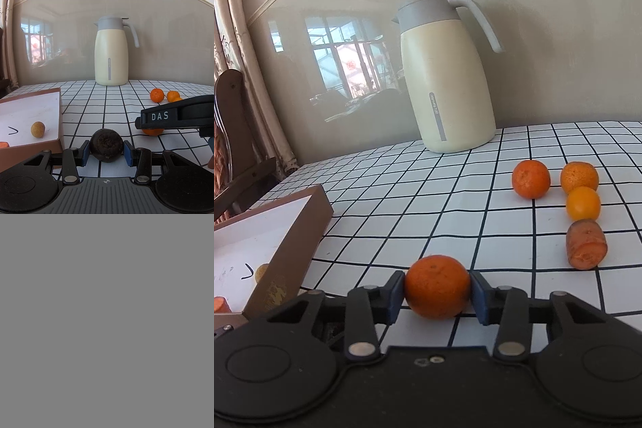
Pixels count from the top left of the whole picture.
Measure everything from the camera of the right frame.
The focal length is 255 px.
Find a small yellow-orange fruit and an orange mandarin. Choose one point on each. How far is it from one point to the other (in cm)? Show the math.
Small yellow-orange fruit: at (583, 204), depth ~ 17.6 cm
Orange mandarin: at (437, 286), depth ~ 12.0 cm
Gap across the image ~ 12.2 cm
Depth gap = 17.6 - 12.0 = 5.6 cm
Straight-line distance = sqrt(gap across the image**2 + depth gap**2) = sqrt(12.2**2 + 5.6**2) = 13.4 cm
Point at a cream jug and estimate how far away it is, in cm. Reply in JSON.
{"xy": [447, 78], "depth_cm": 33.3}
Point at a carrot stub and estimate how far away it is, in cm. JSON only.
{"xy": [586, 245], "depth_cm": 14.1}
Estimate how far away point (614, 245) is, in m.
0.160
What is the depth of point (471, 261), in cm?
19.4
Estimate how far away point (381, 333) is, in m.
0.156
